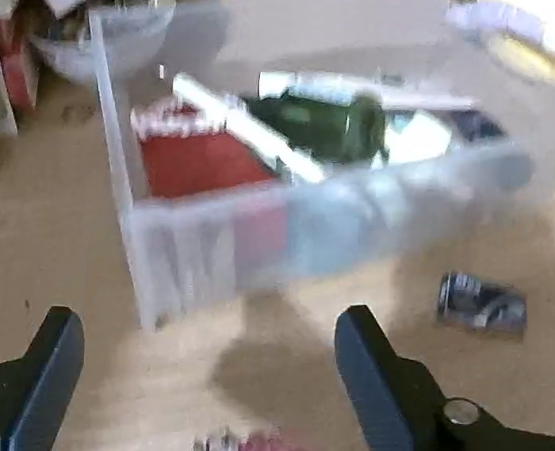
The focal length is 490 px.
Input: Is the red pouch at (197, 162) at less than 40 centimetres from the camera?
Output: yes
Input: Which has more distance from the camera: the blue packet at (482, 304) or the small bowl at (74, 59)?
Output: the small bowl
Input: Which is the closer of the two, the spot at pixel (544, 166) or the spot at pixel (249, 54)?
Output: the spot at pixel (544, 166)
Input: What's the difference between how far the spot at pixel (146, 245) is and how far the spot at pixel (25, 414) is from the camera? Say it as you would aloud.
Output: nine centimetres
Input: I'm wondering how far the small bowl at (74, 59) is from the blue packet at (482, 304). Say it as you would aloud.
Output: twenty-eight centimetres
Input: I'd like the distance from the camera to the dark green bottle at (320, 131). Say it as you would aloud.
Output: twenty-five centimetres
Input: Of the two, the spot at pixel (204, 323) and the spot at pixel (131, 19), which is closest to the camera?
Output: the spot at pixel (204, 323)
